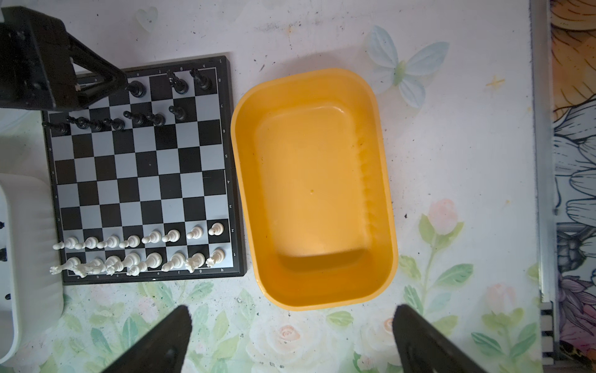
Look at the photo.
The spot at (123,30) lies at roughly 31 centimetres from the camera.
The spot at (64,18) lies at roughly 31 centimetres from the camera.
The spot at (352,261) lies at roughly 30 centimetres from the camera.
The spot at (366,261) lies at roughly 29 centimetres from the camera.
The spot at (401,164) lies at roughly 29 centimetres from the camera.
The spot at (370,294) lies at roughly 24 centimetres from the camera.
